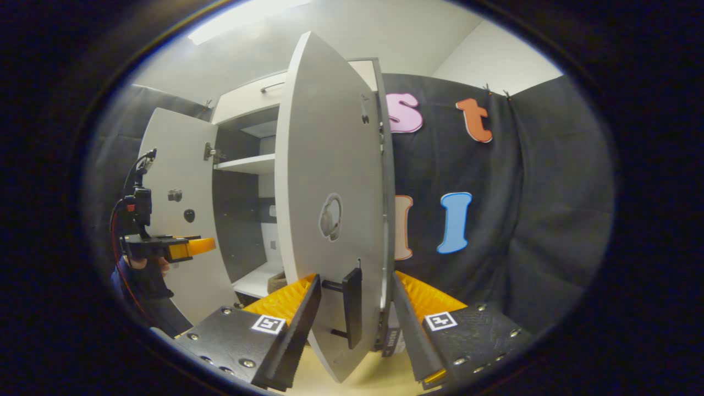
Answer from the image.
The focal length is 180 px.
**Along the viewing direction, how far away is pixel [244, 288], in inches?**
The distance between the lens and pixel [244, 288] is 16.9 in.

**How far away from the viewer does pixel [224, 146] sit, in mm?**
Relative to the camera, pixel [224, 146] sits at a depth of 431 mm.

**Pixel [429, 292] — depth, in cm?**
From the lens, pixel [429, 292] is about 10.1 cm away.

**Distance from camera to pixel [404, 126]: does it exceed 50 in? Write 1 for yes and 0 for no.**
0

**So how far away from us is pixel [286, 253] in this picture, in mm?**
The camera sees pixel [286, 253] at a depth of 130 mm.

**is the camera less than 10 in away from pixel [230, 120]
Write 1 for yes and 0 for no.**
0

